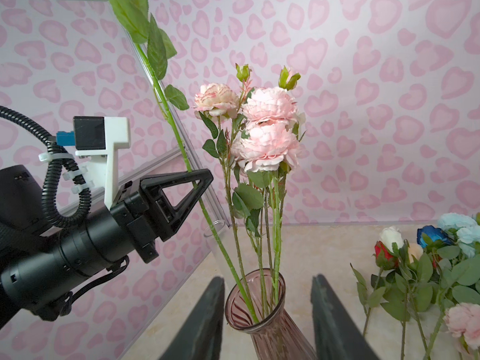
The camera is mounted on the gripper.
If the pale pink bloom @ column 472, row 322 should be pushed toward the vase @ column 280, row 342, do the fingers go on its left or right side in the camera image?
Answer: right
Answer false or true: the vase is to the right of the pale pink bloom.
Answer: false
